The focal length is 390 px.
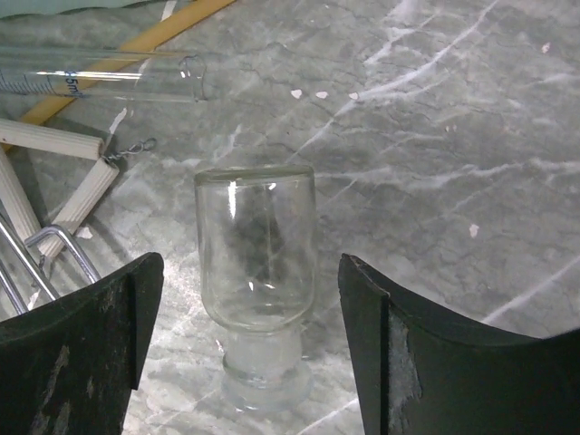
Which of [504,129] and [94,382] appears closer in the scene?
[94,382]

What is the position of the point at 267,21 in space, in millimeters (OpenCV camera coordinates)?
(-10, -85, 168)

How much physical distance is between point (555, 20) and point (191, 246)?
6.88 inches

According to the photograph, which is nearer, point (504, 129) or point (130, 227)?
point (504, 129)

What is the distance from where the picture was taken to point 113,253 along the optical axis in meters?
0.185

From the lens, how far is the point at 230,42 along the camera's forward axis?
17.1cm

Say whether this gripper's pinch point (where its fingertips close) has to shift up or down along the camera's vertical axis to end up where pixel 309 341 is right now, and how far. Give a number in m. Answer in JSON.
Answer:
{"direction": "down", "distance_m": 0.038}

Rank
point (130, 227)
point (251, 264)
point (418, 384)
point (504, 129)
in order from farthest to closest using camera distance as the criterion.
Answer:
1. point (130, 227)
2. point (504, 129)
3. point (251, 264)
4. point (418, 384)

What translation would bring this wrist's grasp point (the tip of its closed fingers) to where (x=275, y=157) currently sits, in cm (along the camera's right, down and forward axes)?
(0.9, -4.4, 2.4)

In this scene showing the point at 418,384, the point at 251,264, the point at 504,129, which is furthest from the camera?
the point at 504,129

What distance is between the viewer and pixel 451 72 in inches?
6.38

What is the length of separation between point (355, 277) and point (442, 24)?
112 mm

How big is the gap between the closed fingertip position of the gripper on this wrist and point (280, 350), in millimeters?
35

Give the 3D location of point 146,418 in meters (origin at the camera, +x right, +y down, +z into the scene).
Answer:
(-0.072, 0.100, 0.191)

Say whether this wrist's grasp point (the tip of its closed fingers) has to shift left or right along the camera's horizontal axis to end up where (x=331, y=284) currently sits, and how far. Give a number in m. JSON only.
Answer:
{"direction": "right", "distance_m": 0.033}

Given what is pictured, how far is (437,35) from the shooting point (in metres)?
0.161

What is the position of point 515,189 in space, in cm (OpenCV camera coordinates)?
(9.0, -1.1, 16.3)

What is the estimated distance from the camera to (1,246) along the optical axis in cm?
19.3

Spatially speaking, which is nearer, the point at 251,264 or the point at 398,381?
the point at 398,381

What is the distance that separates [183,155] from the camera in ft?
0.582

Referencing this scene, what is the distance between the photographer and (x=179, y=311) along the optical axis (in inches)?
7.25

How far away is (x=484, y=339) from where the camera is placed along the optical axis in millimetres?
69

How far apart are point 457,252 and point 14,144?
21.3cm

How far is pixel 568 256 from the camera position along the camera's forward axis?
16.3 cm

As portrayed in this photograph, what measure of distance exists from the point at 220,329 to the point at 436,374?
0.435ft

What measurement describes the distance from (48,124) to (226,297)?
126 mm

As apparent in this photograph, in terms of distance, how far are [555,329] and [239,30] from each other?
0.182m
